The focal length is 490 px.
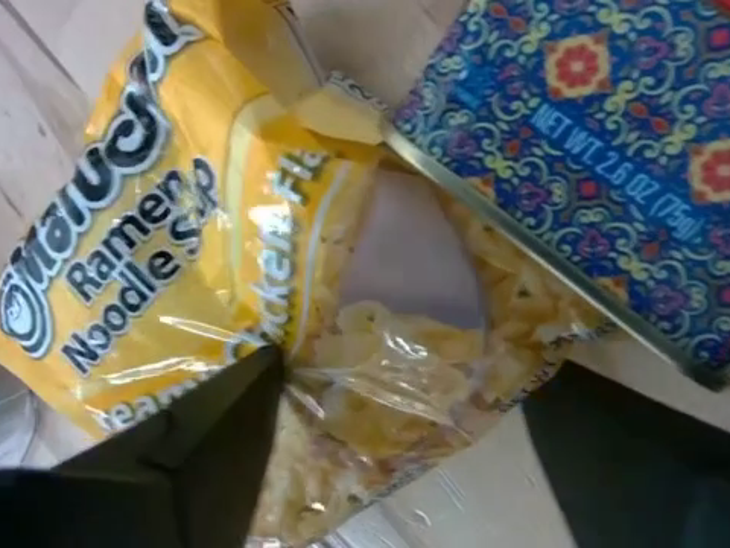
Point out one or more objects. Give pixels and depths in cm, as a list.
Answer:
- blue patterned box (628, 181): 6.1 cm

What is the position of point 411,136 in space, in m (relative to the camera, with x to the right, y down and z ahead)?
(0.007, -0.019, 0.070)

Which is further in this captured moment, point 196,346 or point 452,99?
point 196,346

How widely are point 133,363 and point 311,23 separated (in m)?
0.087

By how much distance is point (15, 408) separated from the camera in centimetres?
19.4

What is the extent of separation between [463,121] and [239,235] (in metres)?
0.041

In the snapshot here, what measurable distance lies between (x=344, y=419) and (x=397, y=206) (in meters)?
0.039

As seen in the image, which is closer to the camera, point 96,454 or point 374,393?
point 96,454

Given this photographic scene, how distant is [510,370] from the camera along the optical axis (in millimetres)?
80

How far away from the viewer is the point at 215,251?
0.297 ft

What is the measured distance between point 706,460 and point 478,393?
0.031 metres

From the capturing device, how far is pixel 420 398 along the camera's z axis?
0.267 ft

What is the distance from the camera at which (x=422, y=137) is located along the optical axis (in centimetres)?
6.9

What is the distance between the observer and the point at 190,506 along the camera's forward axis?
6.1 centimetres

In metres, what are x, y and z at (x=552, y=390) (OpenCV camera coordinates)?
(0.034, 0.021, 0.090)

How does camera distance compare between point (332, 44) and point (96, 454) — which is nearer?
point (96, 454)

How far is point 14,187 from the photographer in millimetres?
166

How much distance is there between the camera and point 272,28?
3.47 inches
